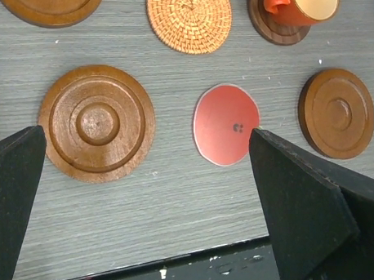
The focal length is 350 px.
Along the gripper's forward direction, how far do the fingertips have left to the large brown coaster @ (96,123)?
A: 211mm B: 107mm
B
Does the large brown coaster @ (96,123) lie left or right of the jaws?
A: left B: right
A
